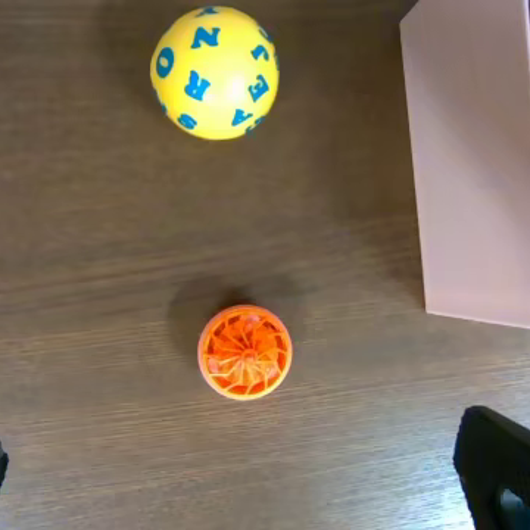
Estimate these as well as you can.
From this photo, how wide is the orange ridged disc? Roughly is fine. 51 mm
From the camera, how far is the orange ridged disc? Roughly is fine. 257 mm
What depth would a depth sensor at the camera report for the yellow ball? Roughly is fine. 223 mm
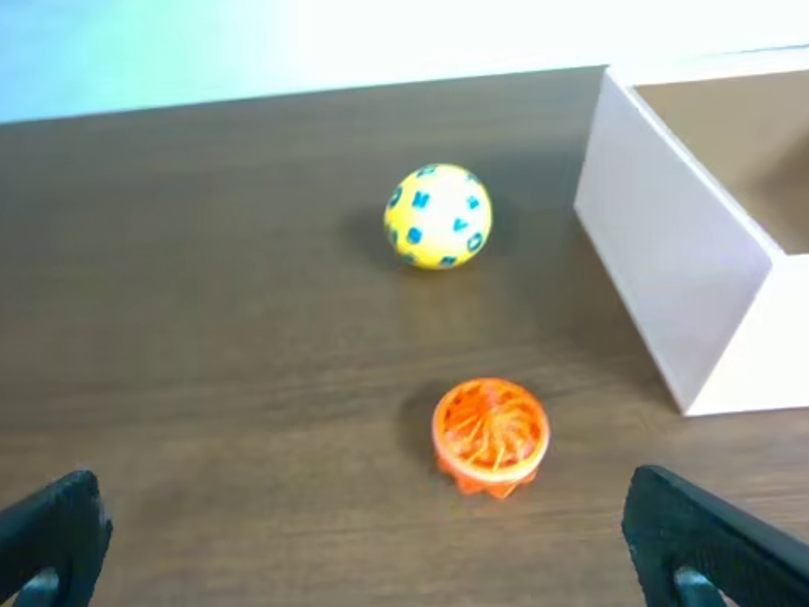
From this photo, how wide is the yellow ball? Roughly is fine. 65 mm
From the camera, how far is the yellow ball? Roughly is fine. 321 mm
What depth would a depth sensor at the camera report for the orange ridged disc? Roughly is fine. 247 mm
